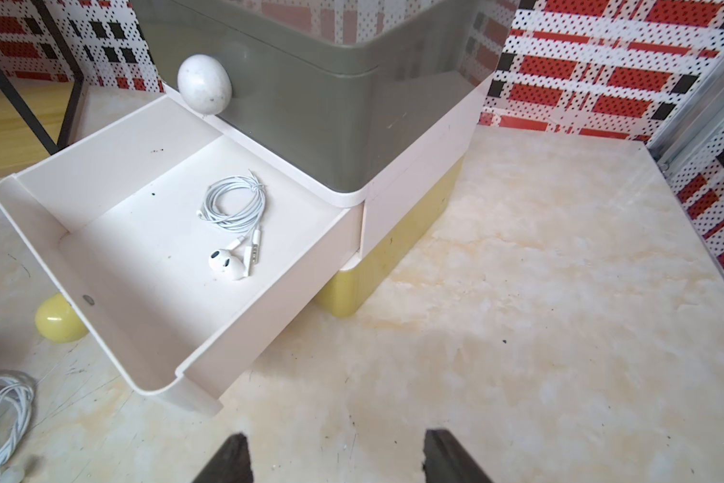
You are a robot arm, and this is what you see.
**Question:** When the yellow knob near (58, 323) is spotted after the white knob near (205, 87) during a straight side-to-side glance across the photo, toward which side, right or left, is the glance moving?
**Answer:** left

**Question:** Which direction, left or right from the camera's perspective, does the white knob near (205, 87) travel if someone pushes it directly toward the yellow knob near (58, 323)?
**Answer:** left

